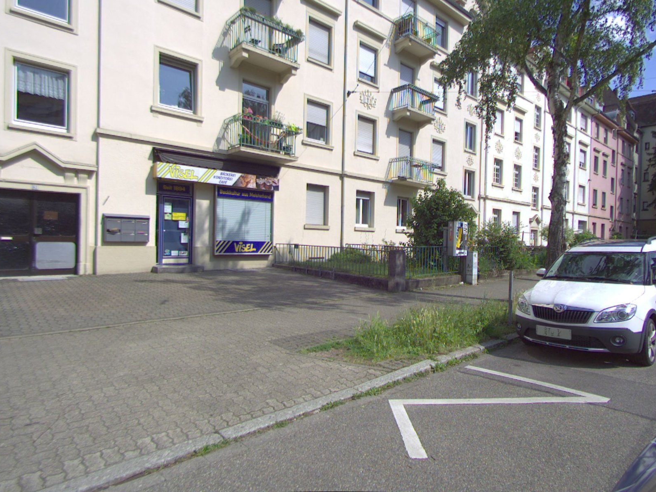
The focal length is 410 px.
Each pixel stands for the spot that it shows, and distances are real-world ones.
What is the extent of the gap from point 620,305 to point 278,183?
38.5 feet

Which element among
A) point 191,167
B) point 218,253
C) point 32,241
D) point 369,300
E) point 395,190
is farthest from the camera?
point 395,190

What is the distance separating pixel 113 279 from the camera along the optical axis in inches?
425

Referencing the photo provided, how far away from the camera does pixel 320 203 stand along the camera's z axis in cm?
1688

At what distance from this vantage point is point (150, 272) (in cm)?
1233

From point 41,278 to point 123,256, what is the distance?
199cm

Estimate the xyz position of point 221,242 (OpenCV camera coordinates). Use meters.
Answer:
(-3.53, -0.12, 13.62)

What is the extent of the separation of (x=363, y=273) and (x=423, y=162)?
11073 mm

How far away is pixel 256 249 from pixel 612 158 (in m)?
44.1

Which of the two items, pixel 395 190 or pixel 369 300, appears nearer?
pixel 369 300

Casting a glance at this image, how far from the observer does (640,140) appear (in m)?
48.6

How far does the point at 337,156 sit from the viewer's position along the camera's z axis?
1715 cm

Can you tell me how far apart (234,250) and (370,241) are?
7.00 m

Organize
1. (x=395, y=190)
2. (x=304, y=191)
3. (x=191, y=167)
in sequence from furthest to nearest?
(x=395, y=190)
(x=304, y=191)
(x=191, y=167)

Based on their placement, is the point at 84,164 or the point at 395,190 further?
the point at 395,190

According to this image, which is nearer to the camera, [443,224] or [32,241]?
[32,241]

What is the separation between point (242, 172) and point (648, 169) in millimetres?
57344

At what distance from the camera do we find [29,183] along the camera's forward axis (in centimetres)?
1050

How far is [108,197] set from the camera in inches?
453

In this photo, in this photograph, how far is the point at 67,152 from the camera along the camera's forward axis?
36.1ft

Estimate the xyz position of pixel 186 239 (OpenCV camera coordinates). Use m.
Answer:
(-4.59, -0.21, 13.31)

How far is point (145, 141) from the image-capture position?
12152 mm

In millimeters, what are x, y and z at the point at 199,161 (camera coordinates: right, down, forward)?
(-4085, -2592, 13020)
